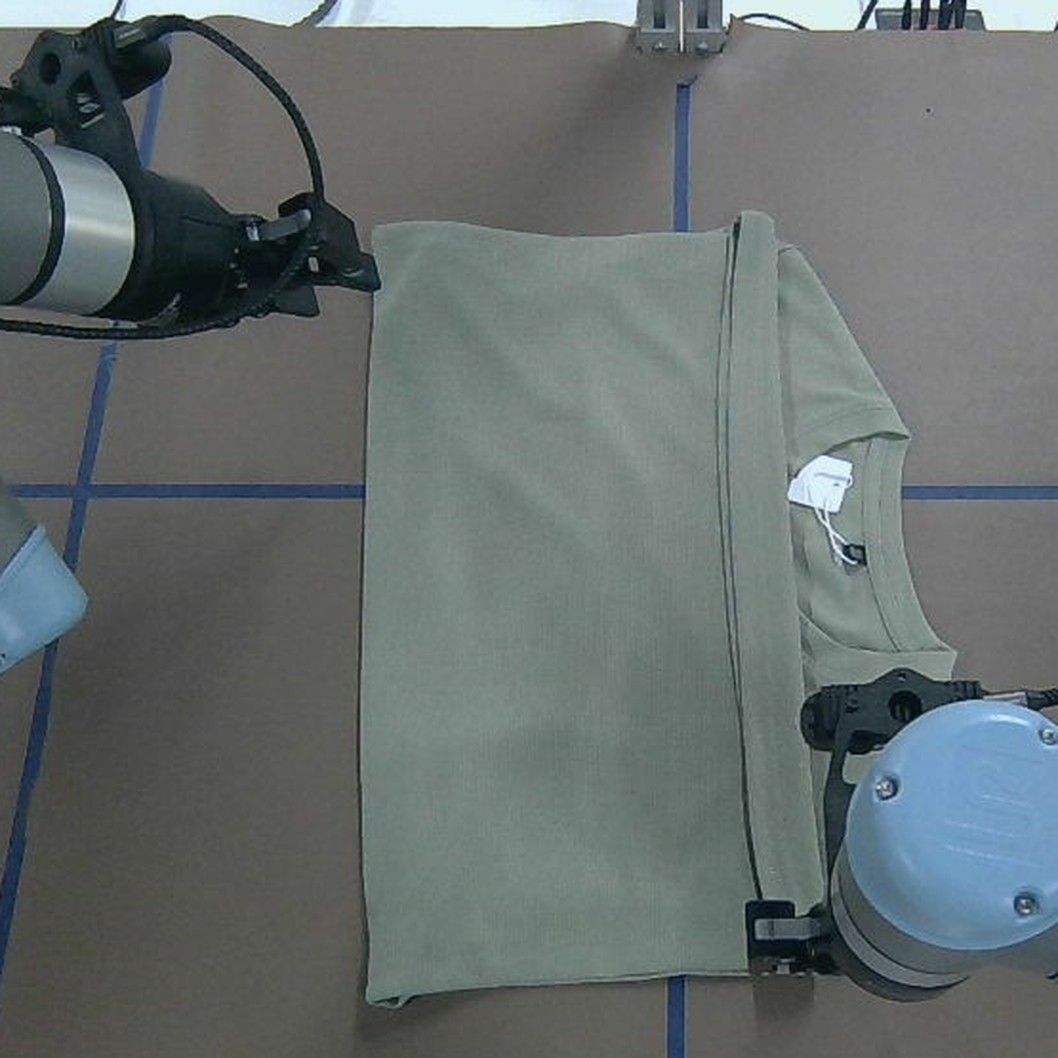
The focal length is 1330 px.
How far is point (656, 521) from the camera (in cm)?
88.0
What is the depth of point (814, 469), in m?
0.901
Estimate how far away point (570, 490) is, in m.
0.891
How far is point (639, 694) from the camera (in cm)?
83.9
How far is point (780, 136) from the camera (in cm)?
100.9
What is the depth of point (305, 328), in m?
0.941
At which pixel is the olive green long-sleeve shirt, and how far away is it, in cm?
(578, 431), 90.2 cm
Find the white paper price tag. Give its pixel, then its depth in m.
(822, 485), 0.900 m
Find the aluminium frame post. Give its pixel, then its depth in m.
(679, 10), 0.991 m
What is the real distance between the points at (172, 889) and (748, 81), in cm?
71.6
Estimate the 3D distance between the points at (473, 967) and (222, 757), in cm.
21.1
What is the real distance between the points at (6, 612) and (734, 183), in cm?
60.7
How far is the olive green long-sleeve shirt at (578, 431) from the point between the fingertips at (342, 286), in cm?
18.0
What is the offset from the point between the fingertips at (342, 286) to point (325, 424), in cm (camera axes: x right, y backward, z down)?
-4.4, -11.6, 6.3
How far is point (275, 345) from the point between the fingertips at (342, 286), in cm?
15.9
